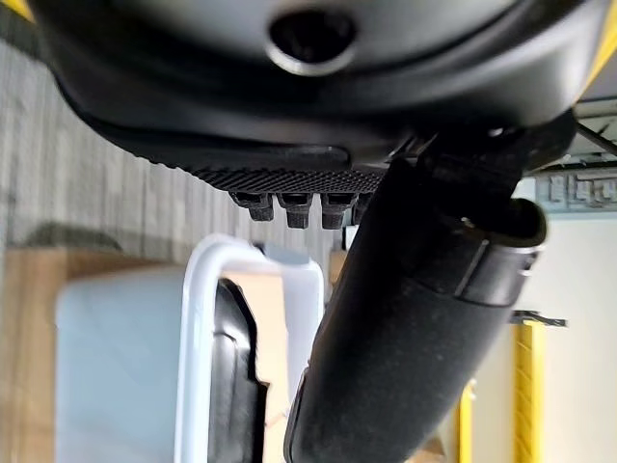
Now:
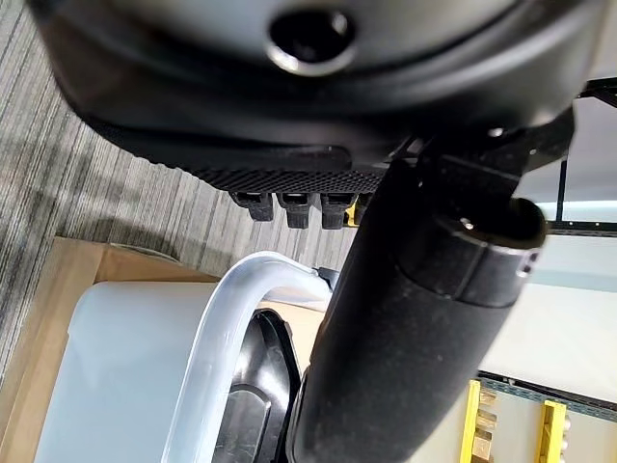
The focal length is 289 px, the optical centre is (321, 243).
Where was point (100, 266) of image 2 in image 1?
[67, 266]
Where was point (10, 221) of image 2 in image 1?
out of view
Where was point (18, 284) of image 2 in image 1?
out of view
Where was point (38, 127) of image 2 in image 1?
out of view
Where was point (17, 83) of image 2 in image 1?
out of view
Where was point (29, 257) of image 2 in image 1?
out of view
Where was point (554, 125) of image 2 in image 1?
on the gripper
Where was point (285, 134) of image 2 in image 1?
on the gripper
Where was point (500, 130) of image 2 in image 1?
on the gripper
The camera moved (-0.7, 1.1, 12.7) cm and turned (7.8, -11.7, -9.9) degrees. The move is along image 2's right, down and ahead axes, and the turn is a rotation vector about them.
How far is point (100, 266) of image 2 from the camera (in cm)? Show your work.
Same point in image 1: (67, 266)
Lens distortion: small
Without the rotation = (67, 266) rotated by (-7.8, 11.7, 9.9) degrees = (152, 266)
Disparity in x = 152 − 100 = 52 px
Pixels from centre = 152 − 321 = -169 px
Depth = (focal length × move right − pixels from centre × move ahead) / disparity = (289 × (-0.7) − (-169) × 12.7) / 52 = (-202.3 − (-2146.3)) / 52 = 1944 / 52 = 37.4 cm
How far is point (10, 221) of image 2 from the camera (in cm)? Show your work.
Same point in image 1: out of view, so can't triangulate
Depth ≈ 40.8 cm
